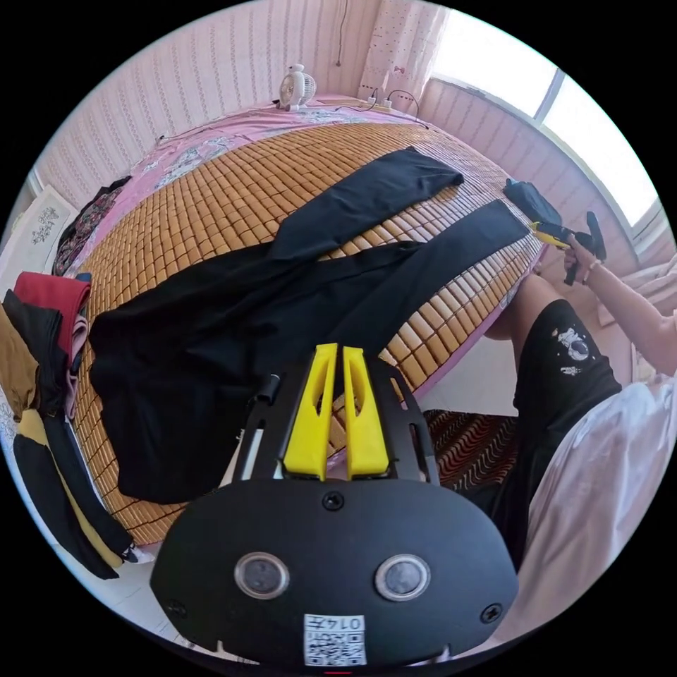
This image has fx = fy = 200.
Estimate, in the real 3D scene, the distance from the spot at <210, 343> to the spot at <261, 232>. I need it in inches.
8.3 inches
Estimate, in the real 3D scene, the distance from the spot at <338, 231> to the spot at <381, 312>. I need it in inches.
6.2 inches
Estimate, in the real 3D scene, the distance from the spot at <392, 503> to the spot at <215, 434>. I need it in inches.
9.9 inches
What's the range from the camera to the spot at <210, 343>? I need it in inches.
9.3 inches
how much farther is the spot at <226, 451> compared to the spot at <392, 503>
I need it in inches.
6.4 inches
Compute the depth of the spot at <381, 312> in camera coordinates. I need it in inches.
10.2 inches
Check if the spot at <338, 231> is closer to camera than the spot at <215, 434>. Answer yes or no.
no
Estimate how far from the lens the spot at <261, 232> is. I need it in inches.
12.0 inches
